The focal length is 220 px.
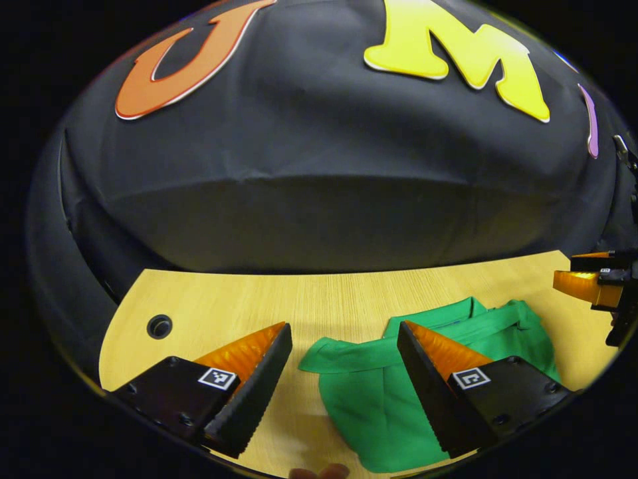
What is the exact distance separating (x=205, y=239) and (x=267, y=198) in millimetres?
130

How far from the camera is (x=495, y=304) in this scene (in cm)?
25.3

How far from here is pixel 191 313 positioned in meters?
0.28

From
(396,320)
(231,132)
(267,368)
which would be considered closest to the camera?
(267,368)

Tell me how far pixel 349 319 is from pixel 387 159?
0.24 meters

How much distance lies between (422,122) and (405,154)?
0.167ft

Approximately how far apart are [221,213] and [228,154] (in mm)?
91

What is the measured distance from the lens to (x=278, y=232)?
283 mm

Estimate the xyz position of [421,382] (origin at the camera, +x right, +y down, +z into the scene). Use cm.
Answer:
(4.9, 8.4, 7.6)

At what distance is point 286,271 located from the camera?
332 millimetres

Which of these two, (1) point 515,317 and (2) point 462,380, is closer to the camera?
(2) point 462,380

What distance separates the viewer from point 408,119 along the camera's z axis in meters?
0.19

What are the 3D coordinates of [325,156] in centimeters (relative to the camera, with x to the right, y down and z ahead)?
(0.5, -10.5, 22.1)

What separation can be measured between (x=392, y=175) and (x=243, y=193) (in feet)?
0.60

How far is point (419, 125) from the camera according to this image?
189 millimetres

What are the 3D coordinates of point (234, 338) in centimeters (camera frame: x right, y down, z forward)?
(-12.1, 15.3, 24.8)

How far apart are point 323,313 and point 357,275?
0.09 metres

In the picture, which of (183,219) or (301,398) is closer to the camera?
(301,398)

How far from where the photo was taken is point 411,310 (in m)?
0.28

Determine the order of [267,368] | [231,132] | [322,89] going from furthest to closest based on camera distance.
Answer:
[231,132], [322,89], [267,368]

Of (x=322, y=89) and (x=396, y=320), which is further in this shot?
(x=396, y=320)

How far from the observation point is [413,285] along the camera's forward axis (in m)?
0.32

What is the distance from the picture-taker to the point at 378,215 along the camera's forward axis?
264 mm
